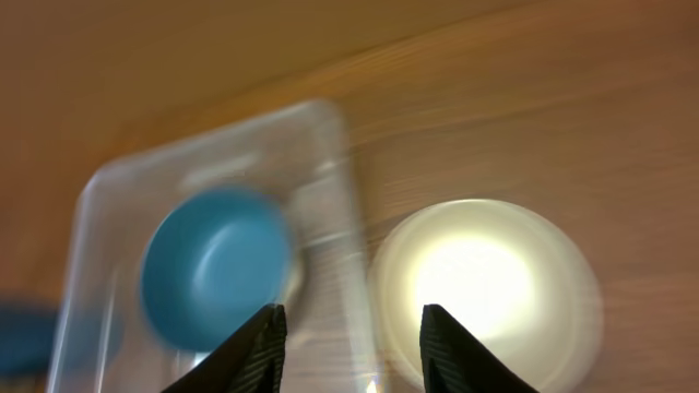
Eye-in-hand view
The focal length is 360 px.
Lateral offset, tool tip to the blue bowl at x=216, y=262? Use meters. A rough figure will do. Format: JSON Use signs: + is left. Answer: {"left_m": 0.15}
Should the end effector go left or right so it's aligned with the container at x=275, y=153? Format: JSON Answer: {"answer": "left"}
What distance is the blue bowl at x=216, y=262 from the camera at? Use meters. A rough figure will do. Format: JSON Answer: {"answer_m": 0.40}
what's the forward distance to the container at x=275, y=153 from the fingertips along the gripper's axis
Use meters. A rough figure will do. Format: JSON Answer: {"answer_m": 0.31}
